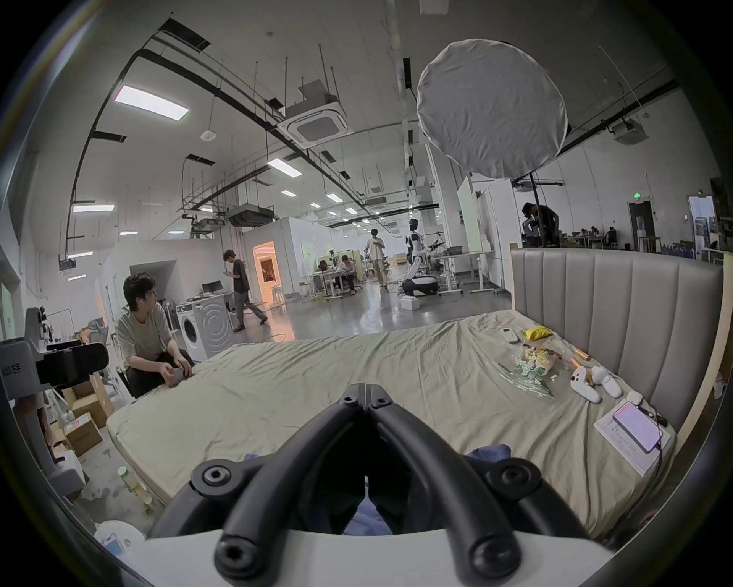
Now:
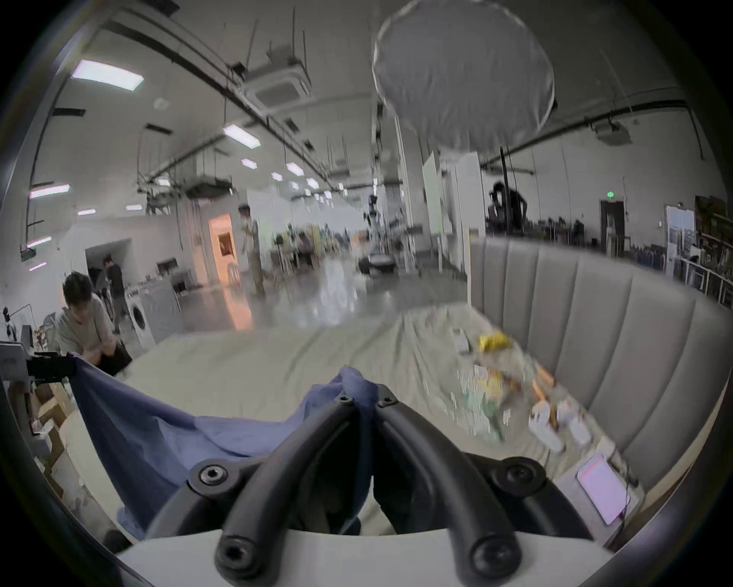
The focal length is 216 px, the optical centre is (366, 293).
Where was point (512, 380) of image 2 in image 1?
[555, 353]
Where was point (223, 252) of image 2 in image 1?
[266, 277]
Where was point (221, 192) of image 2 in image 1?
[264, 219]
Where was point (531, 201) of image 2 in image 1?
[563, 214]
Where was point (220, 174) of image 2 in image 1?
[263, 203]
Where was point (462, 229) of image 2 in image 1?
[501, 247]
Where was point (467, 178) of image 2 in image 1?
[499, 196]
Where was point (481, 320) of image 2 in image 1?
[526, 320]
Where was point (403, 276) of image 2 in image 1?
[445, 295]
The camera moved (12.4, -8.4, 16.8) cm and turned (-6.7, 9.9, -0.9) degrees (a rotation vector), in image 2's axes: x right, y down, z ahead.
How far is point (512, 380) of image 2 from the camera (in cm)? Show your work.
Match in image 1: (555, 353)
Lens distortion: too large to triangulate
Depth ≈ 41.9 cm
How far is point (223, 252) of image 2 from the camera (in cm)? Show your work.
Match in image 1: (266, 277)
Lens distortion: too large to triangulate
Depth ≈ 640.6 cm
